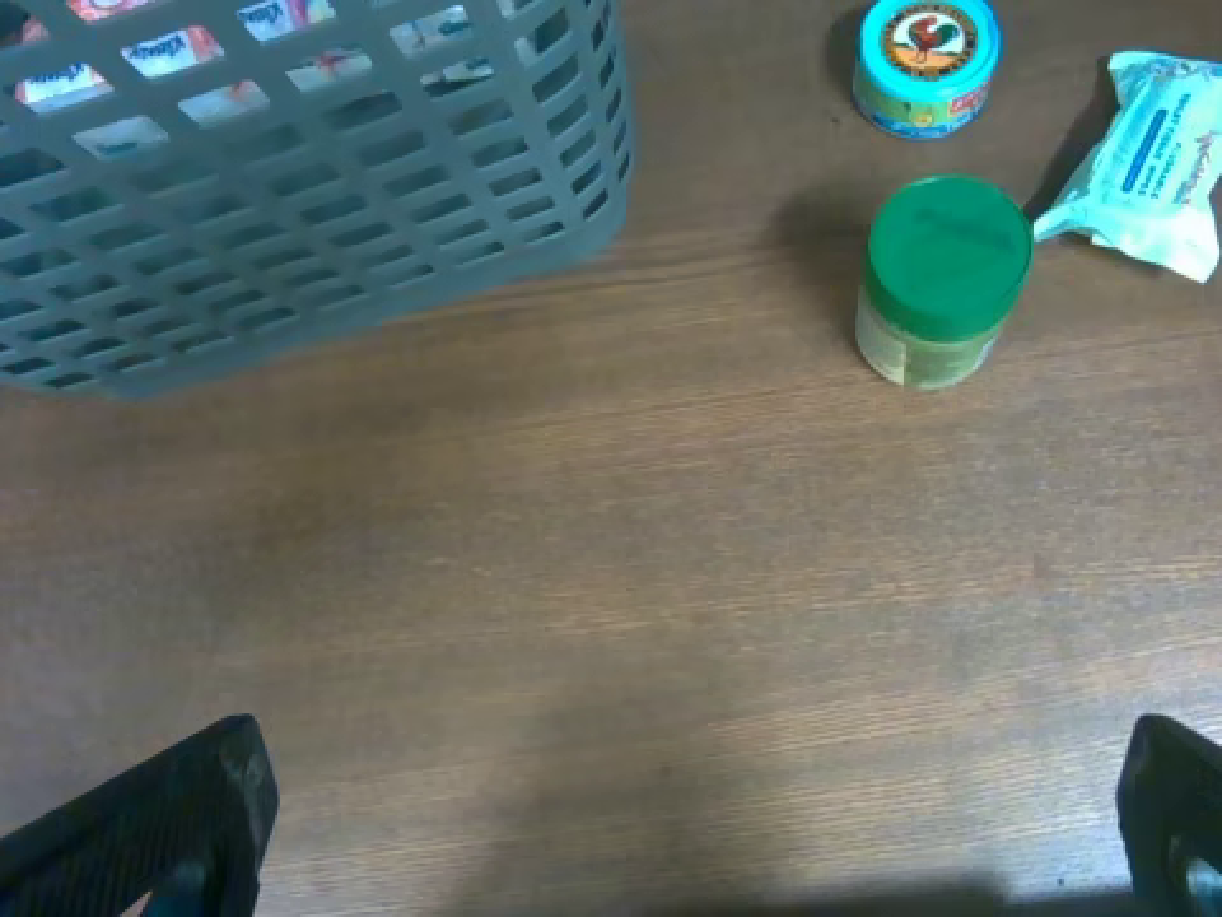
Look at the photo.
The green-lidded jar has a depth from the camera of 33.7 cm.
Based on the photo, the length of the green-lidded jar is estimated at 9.6 cm.
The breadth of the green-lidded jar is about 6.1 cm.
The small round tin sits 42.7 cm from the camera.
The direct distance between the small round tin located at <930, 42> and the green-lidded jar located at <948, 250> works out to 16.1 cm.
